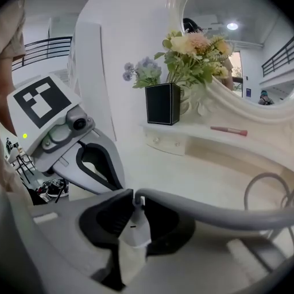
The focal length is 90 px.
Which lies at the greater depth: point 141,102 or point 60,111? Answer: point 141,102
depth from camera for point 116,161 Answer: 13.8 centimeters
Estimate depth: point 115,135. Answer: 97.8 centimeters
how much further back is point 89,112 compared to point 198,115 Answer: 40.2 centimeters
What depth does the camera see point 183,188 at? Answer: 17.2 centimeters
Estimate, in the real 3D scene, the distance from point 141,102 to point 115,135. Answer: 62.1 centimeters
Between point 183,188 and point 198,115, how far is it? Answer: 25.2 centimeters
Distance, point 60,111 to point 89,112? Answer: 80.7 centimeters
